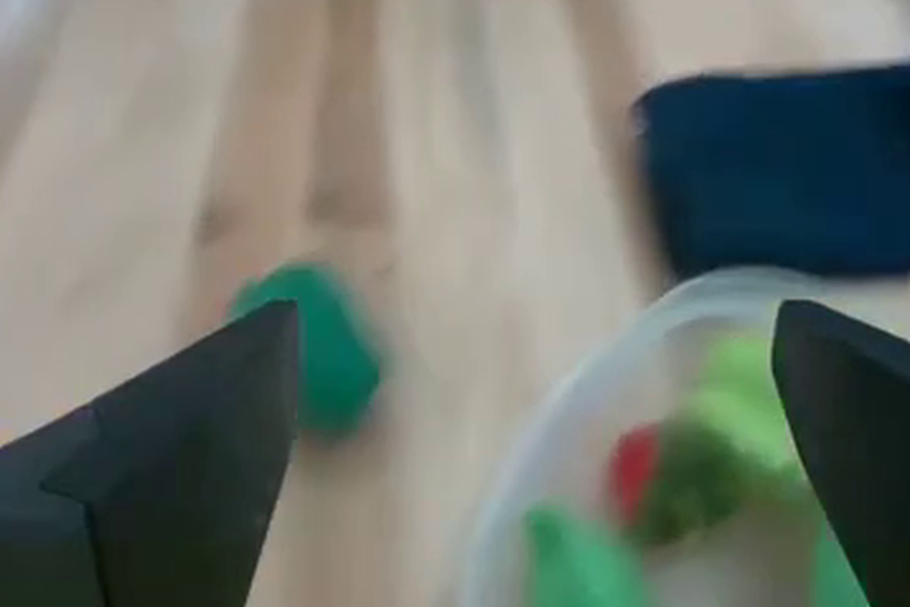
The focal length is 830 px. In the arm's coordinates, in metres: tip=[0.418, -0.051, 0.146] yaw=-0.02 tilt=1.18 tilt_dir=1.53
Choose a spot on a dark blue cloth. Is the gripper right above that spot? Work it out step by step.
Dark blue cloth: pixel (819, 173)
Spot straight below the gripper: below the picture
Offset right in the picture: about 0.149 m
Offset up in the picture: about 0.196 m
Picture right, in the arm's axes = (cos(yaw), sin(yaw)) = (cos(-0.02), sin(-0.02)) = (1.000, -0.020)
Picture up, in the arm's axes = (-sin(yaw), cos(yaw)) = (0.020, 1.000)
Move = offset right * picture right + offset up * picture up = 0.149 * (1.000, -0.020) + 0.196 * (0.020, 1.000) = (0.153, 0.193) m
New position = tip + move = (0.418, -0.051) + (0.153, 0.193) = (0.571, 0.142) m
Distance to move = sqrt(0.153^2 + 0.193^2) = 0.246 m
Lined up (within 0.02 m)? 0.246 >= 0.02, so no
